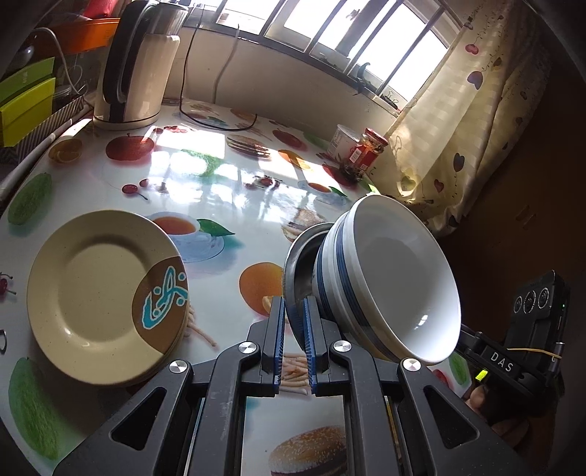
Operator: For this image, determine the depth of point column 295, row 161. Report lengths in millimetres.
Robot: Approximately 450 mm.
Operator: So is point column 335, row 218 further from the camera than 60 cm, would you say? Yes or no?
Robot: no
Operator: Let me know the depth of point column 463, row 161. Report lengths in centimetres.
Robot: Depth: 51.7 cm.
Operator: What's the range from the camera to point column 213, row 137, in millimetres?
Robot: Roughly 367 mm.
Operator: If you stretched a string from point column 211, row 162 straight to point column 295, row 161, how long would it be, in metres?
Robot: Looks like 0.194 m.
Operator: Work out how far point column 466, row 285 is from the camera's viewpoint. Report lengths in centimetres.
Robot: It's roughly 82.3 cm from the lens.
